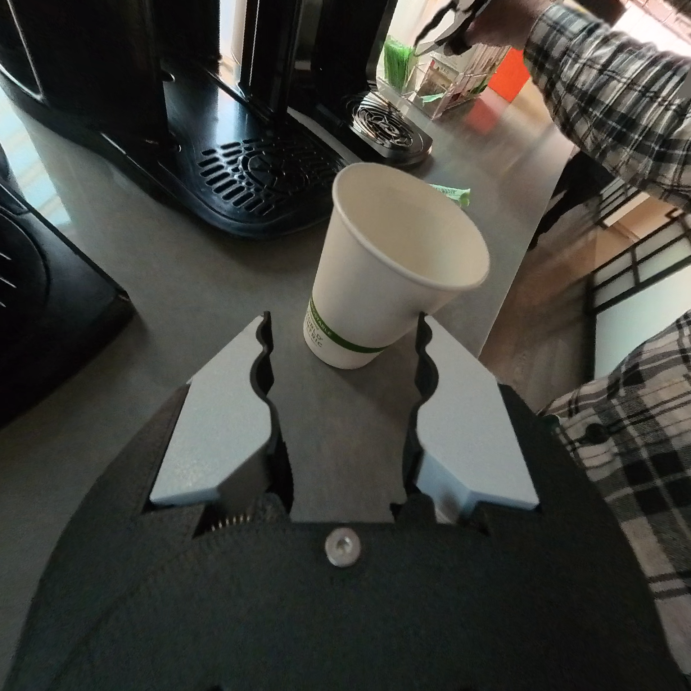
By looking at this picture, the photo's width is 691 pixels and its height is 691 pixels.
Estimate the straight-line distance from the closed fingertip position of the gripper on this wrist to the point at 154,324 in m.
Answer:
0.121

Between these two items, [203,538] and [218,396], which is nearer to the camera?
[203,538]

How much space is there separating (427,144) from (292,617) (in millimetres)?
557

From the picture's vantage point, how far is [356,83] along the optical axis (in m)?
0.458

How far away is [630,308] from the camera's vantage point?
8.121 feet

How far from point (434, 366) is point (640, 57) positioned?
552 millimetres

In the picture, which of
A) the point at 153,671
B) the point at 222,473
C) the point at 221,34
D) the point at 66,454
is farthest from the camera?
the point at 221,34

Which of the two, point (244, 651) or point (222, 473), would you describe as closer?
point (244, 651)

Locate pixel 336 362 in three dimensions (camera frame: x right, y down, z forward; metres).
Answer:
(-0.006, 0.012, 0.203)

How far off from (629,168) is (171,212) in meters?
0.584

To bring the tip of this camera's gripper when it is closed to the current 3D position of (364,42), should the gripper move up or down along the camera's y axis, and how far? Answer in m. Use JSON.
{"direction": "up", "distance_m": 0.437}

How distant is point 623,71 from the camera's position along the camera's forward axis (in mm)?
362

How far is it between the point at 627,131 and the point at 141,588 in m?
0.617

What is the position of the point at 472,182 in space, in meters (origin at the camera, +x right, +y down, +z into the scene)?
(0.216, -0.278, 0.493)

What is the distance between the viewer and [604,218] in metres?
4.498

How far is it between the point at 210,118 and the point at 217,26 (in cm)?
13.3

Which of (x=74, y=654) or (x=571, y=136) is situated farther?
(x=571, y=136)

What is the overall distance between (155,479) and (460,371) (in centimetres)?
8.7

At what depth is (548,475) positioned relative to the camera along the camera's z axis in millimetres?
64

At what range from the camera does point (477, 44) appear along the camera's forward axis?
20.89 inches

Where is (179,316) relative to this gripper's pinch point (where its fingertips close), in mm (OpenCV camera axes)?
(-107, -3, 35)

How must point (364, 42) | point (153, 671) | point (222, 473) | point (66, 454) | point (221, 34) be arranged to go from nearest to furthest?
point (153, 671)
point (222, 473)
point (66, 454)
point (221, 34)
point (364, 42)

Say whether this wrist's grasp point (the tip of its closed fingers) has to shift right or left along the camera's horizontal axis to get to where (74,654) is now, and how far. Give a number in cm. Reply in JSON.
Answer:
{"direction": "left", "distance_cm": 3.9}

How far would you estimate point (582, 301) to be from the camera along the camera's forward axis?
2.938 m

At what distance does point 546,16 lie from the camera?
0.399 meters

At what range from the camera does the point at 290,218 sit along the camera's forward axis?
0.797ft

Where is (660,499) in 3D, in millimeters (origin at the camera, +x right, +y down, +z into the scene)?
(189, 93, 174)
